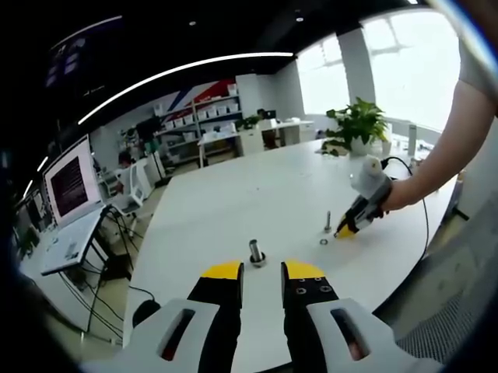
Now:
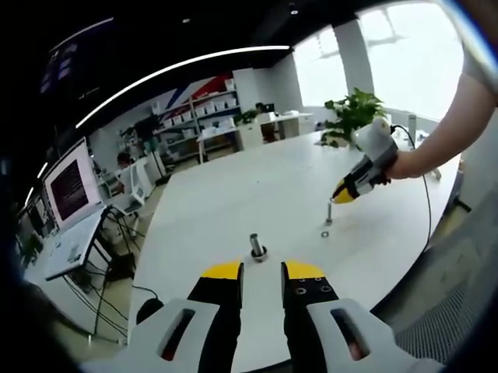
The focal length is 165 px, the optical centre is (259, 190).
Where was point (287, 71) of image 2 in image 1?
[290, 78]
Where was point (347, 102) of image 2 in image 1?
[348, 111]
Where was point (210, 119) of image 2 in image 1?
[211, 123]
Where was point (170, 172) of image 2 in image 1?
[170, 174]
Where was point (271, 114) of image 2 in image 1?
[273, 121]
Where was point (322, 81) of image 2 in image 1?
[324, 90]
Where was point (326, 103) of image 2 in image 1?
[328, 112]
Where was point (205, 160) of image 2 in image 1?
[205, 164]
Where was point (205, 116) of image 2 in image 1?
[207, 119]
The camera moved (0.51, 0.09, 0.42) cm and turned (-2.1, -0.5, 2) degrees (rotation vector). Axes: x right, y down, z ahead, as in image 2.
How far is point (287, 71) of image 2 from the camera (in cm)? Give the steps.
Same point in image 1: (290, 78)
Lens distortion: too large to triangulate
Estimated depth ≈ 393.6 cm
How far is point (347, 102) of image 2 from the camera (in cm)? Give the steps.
Same point in image 1: (348, 111)
Lens distortion: too large to triangulate
Estimated depth ≈ 82.4 cm
